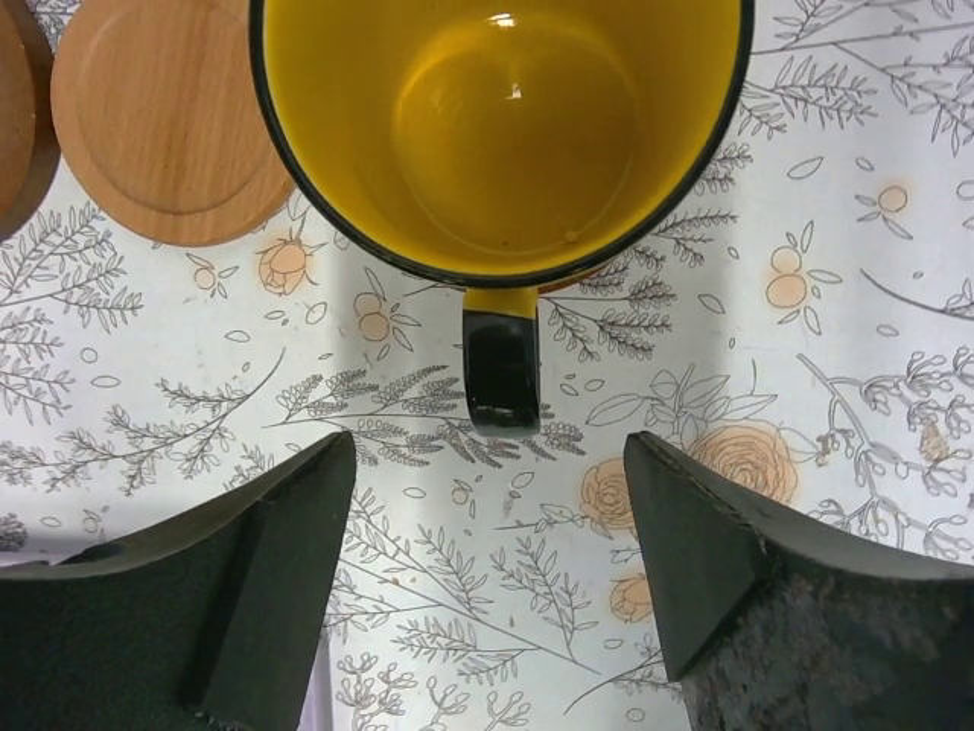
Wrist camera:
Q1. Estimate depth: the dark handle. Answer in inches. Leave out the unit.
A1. 5

